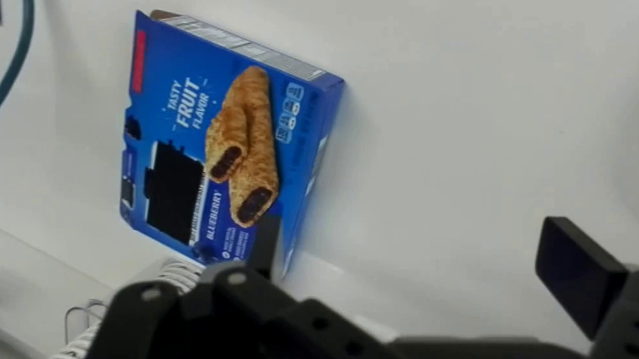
Input: Tell which is farther away: the spot at pixel 11,300 or the blue snack box seen at 225,142.
Output: the spot at pixel 11,300
Input: What distance is the spot at pixel 396,111 from the camera at?
Output: 34.5 cm
Input: If you stretched a string from the blue snack box seen at 225,142 straight to the spot at pixel 396,111, how long would it be?
Output: 12.5 cm
Input: What is the depth value of the spot at pixel 331,55?
Output: 34.7 cm
Input: Could you check if the spot at pixel 201,27 is closer to the camera than 20 cm? Answer yes or no.
Output: no
Input: Tell me how far into the scene the spot at pixel 2,31 sits, measured from the camera.
Output: 46.0 cm
